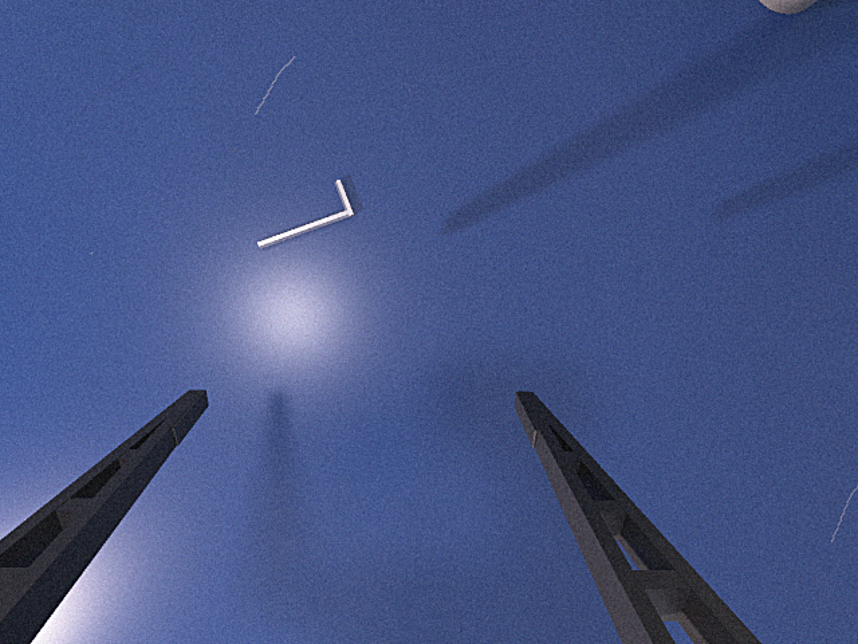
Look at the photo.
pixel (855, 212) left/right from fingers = Right by 22 cm
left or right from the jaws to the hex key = Left
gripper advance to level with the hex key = 7 cm
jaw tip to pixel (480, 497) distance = 9 cm
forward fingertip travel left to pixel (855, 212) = 10 cm
